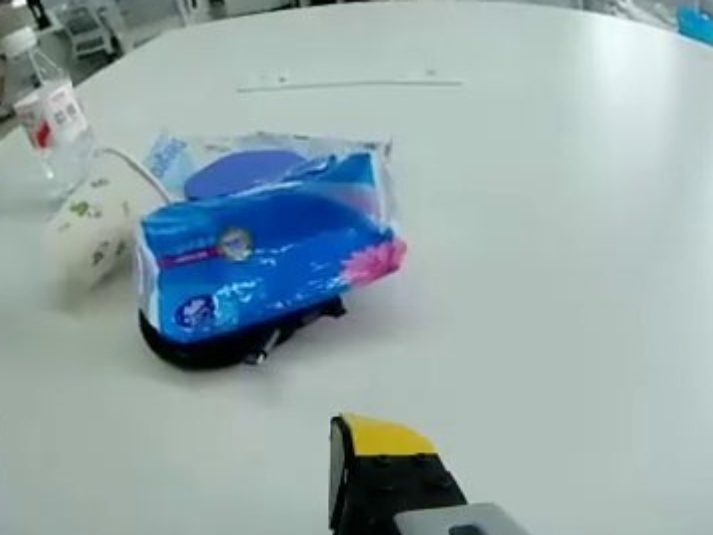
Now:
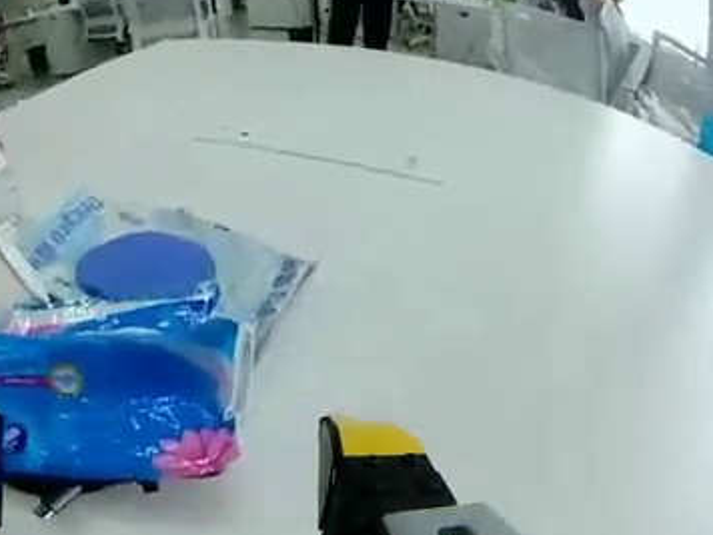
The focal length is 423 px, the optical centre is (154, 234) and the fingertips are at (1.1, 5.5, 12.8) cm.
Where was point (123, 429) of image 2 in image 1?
[299, 267]
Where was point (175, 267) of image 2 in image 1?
[275, 167]
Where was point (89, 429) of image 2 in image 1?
[270, 276]
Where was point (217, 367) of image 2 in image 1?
[359, 199]
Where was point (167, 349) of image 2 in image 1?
[315, 194]
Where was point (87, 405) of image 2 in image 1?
[258, 261]
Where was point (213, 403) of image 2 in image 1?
[368, 226]
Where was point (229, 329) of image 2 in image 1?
[363, 161]
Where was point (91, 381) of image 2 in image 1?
[257, 239]
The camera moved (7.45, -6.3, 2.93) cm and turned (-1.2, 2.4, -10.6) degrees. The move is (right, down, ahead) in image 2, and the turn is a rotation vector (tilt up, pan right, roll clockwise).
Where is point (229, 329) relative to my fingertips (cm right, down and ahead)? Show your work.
Same point in image 1: (363, 161)
Lens distortion: significant, but it mostly cancels in the depth
With the camera's turn undone = (363, 161) rotated by (1.2, -2.4, 10.6) degrees = (352, 191)
Shift in y = 191 - 329 = -138 px
Pixels from centre = 191 - 234 = -43 px
Depth = (focal length * move down - pixels from centre * move ahead) / shift = (423 * (-6.3) - (-43) * 2.93) / (-138) = (-2664.9 - (-125.99)) / (-138) = -2538.91 / (-138) = 18.4 cm
Right of the camera = (x - centre x) * depth / focal length = (229 - 154) * 18.4 / 423 = 3.3 cm
Down from the camera = (y - centre y) * depth / focal length = (329 - 234) * 18.4 / 423 = 4.1 cm
From the fingertips = (right, down, depth) - fingertips = (3.3, 4.1, 18.4) - (1.1, 5.5, 12.8) = (2.2, -1.4, 5.6) cm
Is that point where the fingertips would close? no
